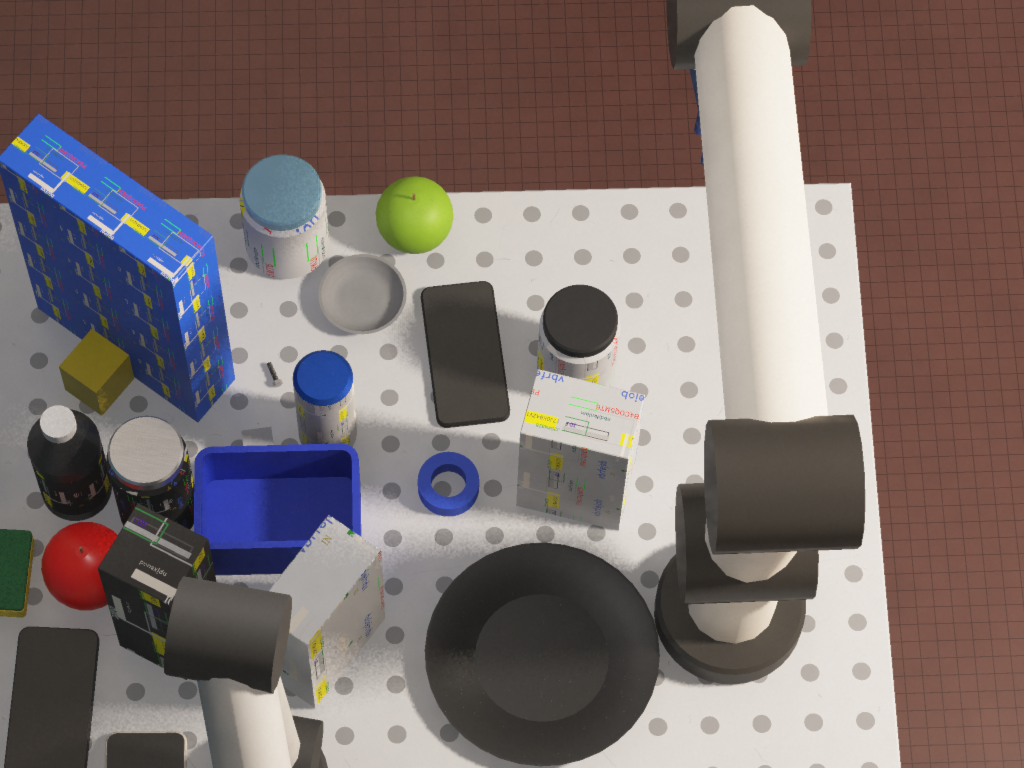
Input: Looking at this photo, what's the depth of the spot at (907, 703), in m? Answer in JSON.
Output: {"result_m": 3.57}
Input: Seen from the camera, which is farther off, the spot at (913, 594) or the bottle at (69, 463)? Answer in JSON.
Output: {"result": "spot at (913, 594)"}
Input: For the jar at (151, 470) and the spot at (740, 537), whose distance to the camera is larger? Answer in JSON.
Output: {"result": "jar at (151, 470)"}
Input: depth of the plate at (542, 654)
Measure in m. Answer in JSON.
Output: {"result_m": 2.88}
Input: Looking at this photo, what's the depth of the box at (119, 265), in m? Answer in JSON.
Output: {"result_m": 2.75}
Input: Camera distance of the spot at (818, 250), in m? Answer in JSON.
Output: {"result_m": 3.05}
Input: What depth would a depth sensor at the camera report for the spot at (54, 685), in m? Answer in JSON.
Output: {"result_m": 2.86}
